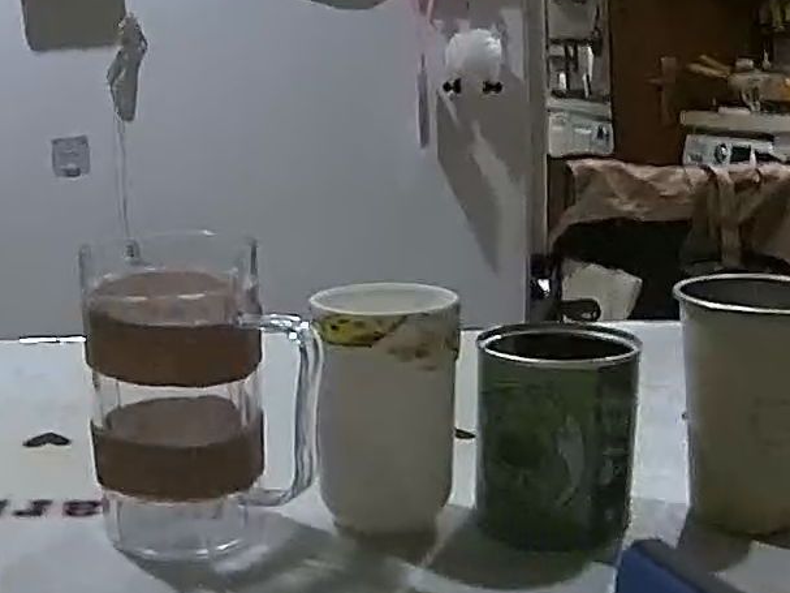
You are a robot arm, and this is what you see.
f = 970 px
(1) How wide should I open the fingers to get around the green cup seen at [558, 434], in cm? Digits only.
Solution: 6.5
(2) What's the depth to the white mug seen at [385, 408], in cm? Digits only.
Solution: 38.9
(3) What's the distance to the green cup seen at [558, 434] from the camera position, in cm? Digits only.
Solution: 37.9
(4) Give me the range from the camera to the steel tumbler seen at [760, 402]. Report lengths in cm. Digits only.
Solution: 36.7
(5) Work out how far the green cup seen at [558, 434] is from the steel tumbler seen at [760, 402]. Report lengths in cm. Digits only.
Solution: 8.7
